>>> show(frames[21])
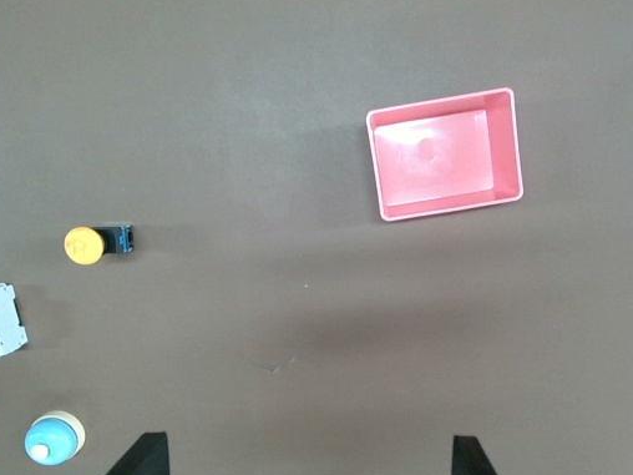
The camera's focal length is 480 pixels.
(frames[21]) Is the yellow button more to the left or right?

left

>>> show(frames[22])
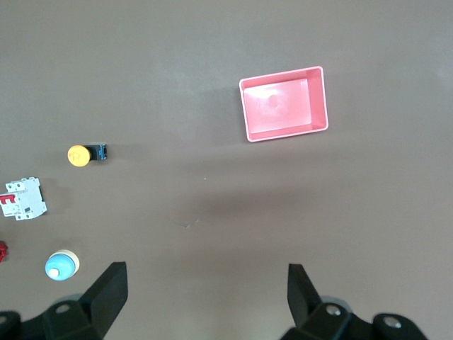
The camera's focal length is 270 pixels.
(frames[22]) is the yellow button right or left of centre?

left

